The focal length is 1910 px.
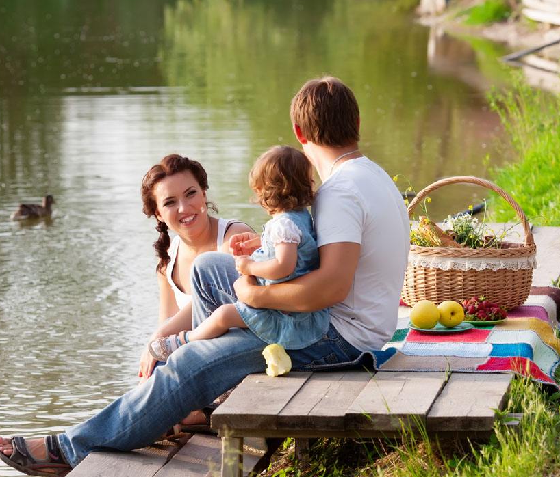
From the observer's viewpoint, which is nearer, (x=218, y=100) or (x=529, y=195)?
(x=529, y=195)

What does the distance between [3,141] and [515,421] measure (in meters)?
15.9

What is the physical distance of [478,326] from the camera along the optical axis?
854cm

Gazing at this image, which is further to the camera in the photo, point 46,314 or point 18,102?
point 18,102

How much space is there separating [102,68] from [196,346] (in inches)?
966

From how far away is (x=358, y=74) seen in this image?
1155 inches

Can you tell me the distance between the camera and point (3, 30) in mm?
39827

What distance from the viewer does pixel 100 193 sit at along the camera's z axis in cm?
1785

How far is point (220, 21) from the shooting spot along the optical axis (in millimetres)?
42158

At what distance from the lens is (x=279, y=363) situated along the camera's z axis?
22.6 ft

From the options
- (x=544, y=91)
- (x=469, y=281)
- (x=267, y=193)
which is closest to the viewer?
(x=267, y=193)

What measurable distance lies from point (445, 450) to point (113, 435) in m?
1.25

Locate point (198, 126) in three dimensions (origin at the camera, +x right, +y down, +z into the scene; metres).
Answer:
(-0.98, -1.34, 22.78)

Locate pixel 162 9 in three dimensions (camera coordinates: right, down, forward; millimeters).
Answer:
(-2938, -5748, 47781)

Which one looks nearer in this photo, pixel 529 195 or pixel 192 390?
pixel 192 390

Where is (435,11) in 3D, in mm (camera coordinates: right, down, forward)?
(3671, -5349, 45072)

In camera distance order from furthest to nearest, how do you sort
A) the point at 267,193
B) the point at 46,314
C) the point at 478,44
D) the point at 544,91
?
the point at 478,44
the point at 544,91
the point at 46,314
the point at 267,193

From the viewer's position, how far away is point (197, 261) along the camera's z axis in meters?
7.49

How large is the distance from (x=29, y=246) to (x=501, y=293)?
7.27 m

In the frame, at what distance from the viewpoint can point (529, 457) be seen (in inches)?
244

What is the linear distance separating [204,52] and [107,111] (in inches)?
387

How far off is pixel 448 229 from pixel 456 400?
302 cm

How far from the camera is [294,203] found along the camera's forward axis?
269 inches
